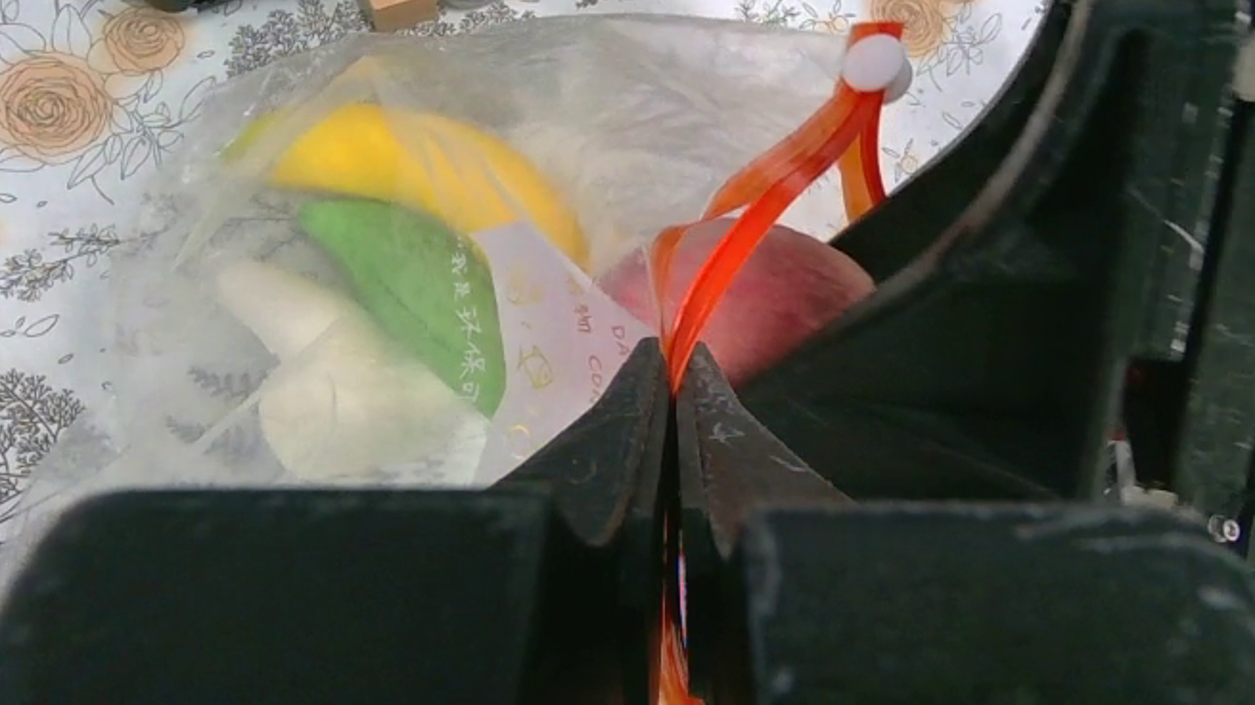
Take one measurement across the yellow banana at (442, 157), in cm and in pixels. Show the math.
Real size ~ 3.7 cm
Opposite edges: (428, 211), (452, 120)
Size in the image = sqrt((452 - 428)**2 + (211 - 120)**2) = 94 px
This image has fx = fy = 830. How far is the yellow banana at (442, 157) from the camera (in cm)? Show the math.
Distance = focal length * real size / size in the image = 830 * 3.7 / 94 = 32.7 cm
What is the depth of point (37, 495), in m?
0.279
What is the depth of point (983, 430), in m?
0.145
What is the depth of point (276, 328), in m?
0.296
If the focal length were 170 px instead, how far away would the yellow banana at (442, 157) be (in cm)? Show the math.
Distance = focal length * real size / size in the image = 170 * 3.7 / 94 = 6.7 cm
